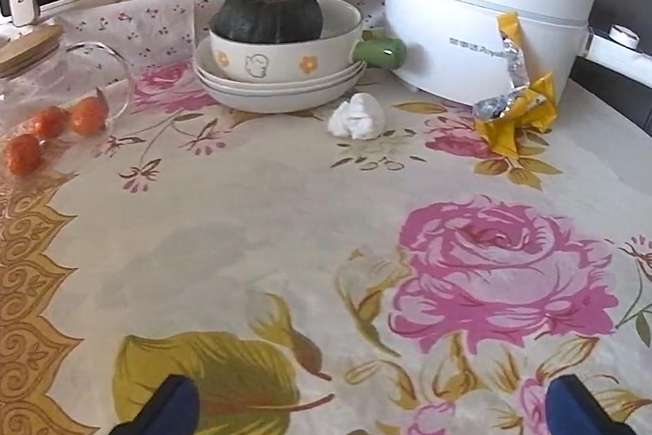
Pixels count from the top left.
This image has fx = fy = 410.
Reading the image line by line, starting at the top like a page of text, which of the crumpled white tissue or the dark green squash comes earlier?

the dark green squash

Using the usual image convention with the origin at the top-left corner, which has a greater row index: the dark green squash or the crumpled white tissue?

the crumpled white tissue

